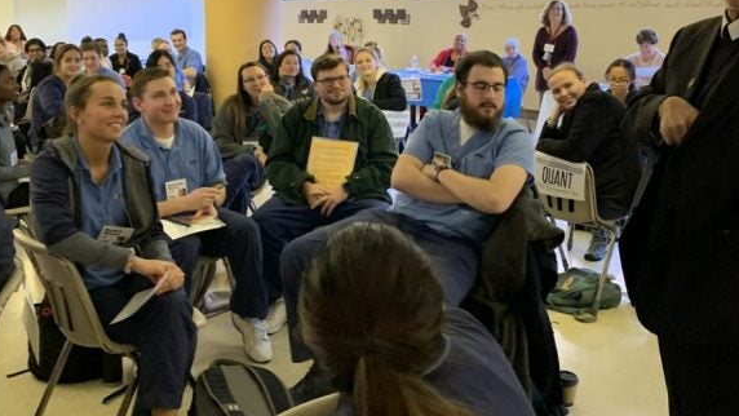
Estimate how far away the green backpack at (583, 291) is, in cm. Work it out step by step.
Opposite edges: (554, 286), (622, 300)
True size ≈ 35.5 cm
Size in the image = √((622 - 554)² + (300 - 286)²) = 69 px
Focal length ≈ 690 px
Depth = focal length × true size / size in the image = 690 × 35.5 / 69 = 355.0 cm
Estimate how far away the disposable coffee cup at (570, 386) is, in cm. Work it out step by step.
Opposite edges: (565, 369), (570, 407)
True size ≈ 14.4 cm
Size in the image = √((570 - 565)² + (407 - 369)²) = 38 px
Depth = focal length × true size / size in the image = 690 × 14.4 / 38 = 261.5 cm
